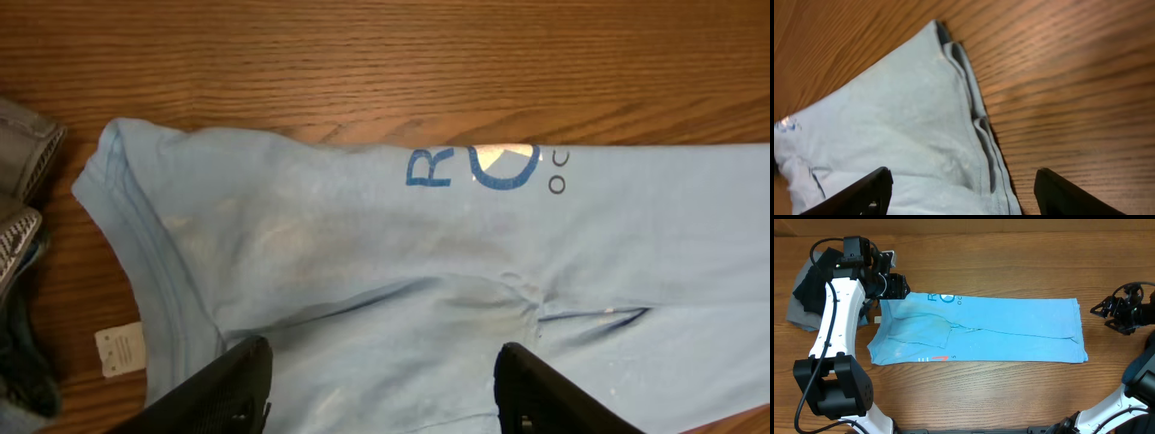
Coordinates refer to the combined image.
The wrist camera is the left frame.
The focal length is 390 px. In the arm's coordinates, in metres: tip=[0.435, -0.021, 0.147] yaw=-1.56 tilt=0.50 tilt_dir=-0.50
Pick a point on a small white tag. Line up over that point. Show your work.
Small white tag: at (118, 350)
Where the gripper would land: (321, 267)
Offset right in the image ≈ -0.111 m
Offset up in the image ≈ -0.045 m
Image right, in the arm's axes = (cos(yaw), sin(yaw)) = (cos(-1.56), sin(-1.56)) = (0.011, -1.000)
Image up, in the arm's axes = (-sin(yaw), cos(yaw)) = (1.000, 0.011)
Move = offset right * image right + offset up * image up = -0.111 * (0.011, -1.000) + (-0.045) * (1.000, 0.011) = (-0.046, 0.111) m
New position = tip + move = (0.435, -0.021) + (-0.046, 0.111) = (0.389, 0.090) m
Length of the move = sqrt((-0.046)^2 + 0.111^2) = 0.120 m
Already lined up (within 0.02 m)? 0.120 >= 0.02, so no
